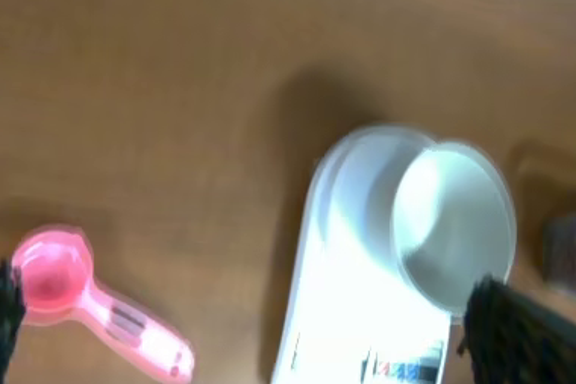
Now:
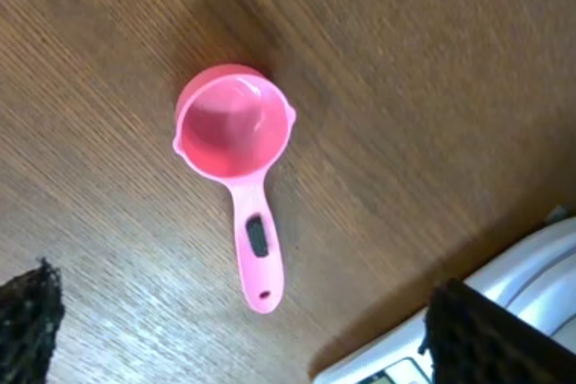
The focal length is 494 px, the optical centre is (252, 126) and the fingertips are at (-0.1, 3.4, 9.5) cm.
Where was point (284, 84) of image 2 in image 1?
[76, 218]
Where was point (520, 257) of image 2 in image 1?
[309, 206]
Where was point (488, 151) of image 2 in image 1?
[235, 164]
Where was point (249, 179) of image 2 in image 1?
[87, 293]
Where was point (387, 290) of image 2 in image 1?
[259, 293]
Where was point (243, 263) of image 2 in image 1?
[135, 359]
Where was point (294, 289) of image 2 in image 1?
[196, 339]
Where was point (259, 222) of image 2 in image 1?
[118, 313]
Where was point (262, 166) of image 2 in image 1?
[88, 278]
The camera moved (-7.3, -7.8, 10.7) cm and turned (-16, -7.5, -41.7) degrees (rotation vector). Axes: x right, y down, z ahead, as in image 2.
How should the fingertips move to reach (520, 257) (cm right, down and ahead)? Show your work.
Same point in image 1: (309, 206)
Lens distortion: small
Corrected for the turn = (309, 206) rotated by (16, 7.5, 41.7) degrees = (349, 120)
Shift in x = 349 - 520 = -171 px
Pixels from centre = 349 - 252 = 97 px
Depth = (focal length * move right - pixels from centre * move ahead) / shift = (494 * (-7.3) - 97 * 10.7) / (-171) = (-3606.2 - 1037.9) / (-171) = -4644.1 / (-171) = 27.2 cm
Right of the camera ~ 14.9 cm
Down from the camera ~ 7.3 cm
From the fingertips = (right, down, depth) - fingertips = (14.9, 7.3, 27.2) - (-0.1, 3.4, 9.5) = (15.0, 3.9, 17.7) cm
Between the fingers? no
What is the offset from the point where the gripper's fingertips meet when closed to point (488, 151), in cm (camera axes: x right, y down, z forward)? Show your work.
Same point in image 1: (235, 164)
Lens distortion: small
Corrected for the turn = (235, 164) rotated by (16, 7.5, 41.7) degrees = (323, 38)
Shift in x = 323 - 488 = -165 px
Pixels from centre = 323 - 252 = 71 px
Depth = (focal length * move right - pixels from centre * move ahead) / shift = (494 * (-7.3) - 71 * 10.7) / (-165) = (-3606.2 - 759.7) / (-165) = -4365.9 / (-165) = 26.5 cm
Right of the camera = (x - centre x) * depth / focal length = (488 - 252) * 26.5 / 494 = 12.7 cm
Down from the camera = (y - centre y) * depth / focal length = (151 - 126) * 26.5 / 494 = 1.3 cm
From the fingertips = (right, down, depth) - fingertips = (12.7, 1.3, 26.5) - (-0.1, 3.4, 9.5) = (12.8, -2.1, 17.0) cm
Between the fingers? no
